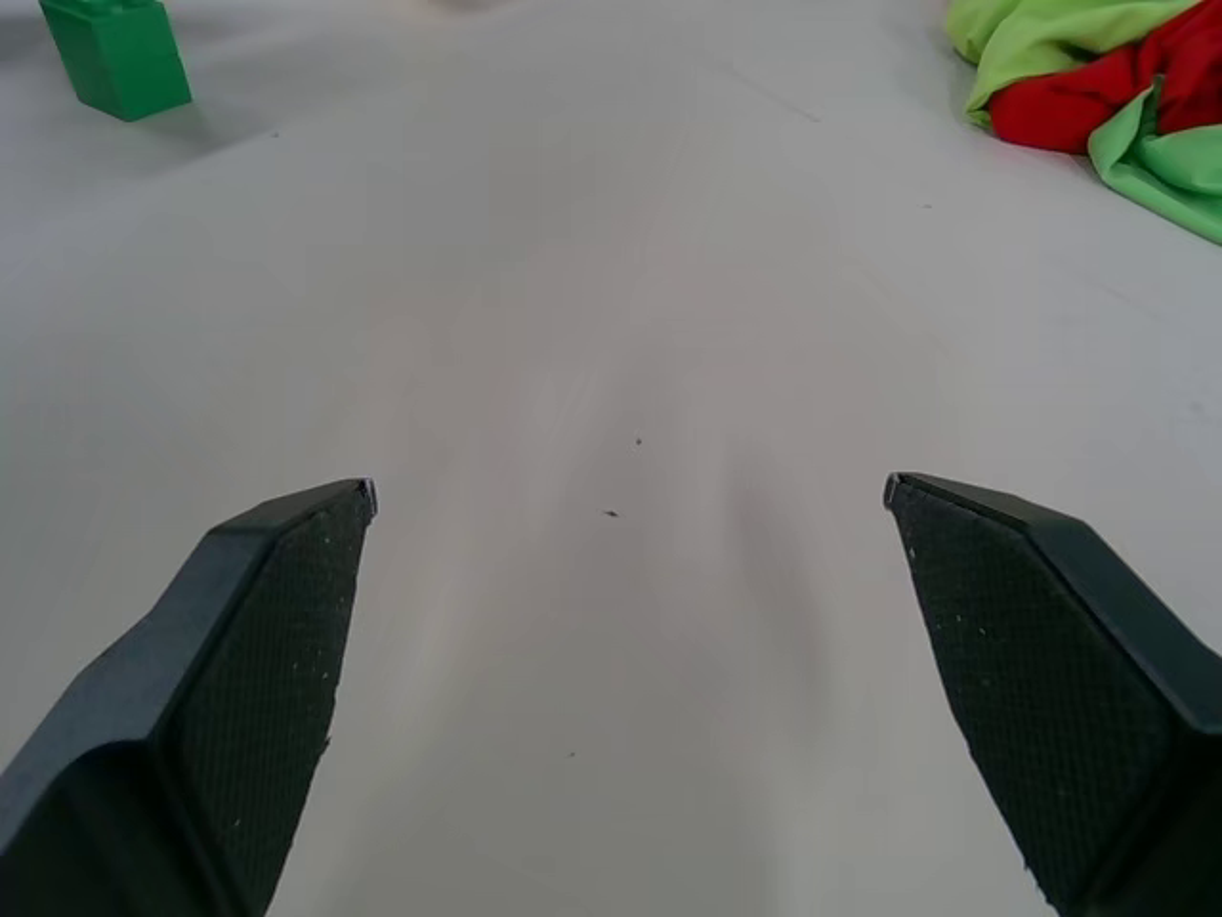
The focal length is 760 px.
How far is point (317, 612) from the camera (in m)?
0.083
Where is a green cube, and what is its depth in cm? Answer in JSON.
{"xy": [117, 46], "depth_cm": 28.9}
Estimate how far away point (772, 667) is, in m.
0.155
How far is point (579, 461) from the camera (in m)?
0.195
